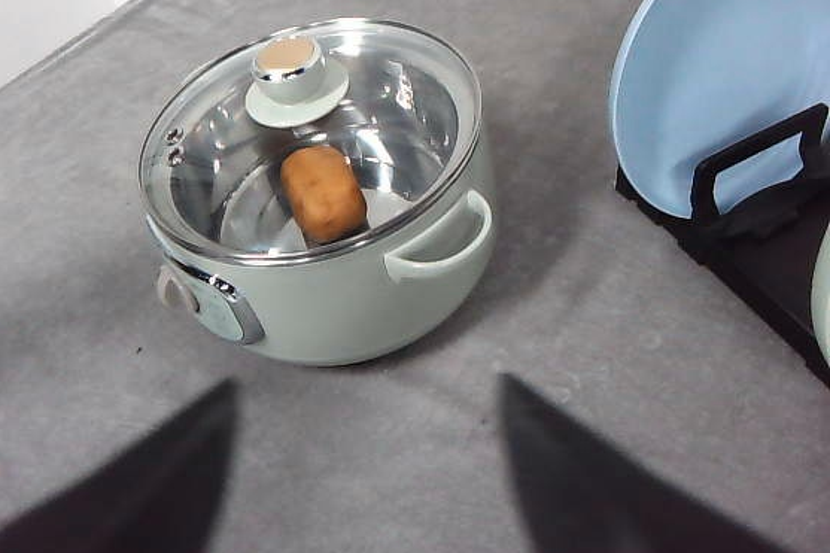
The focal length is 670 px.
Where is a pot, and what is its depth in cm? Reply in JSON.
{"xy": [353, 291], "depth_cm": 40.8}
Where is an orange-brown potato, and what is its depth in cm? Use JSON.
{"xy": [324, 191], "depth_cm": 48.1}
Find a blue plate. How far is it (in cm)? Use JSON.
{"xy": [726, 60], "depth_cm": 46.9}
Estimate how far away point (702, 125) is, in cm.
48.3
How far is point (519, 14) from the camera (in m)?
0.736
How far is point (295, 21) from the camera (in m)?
0.822
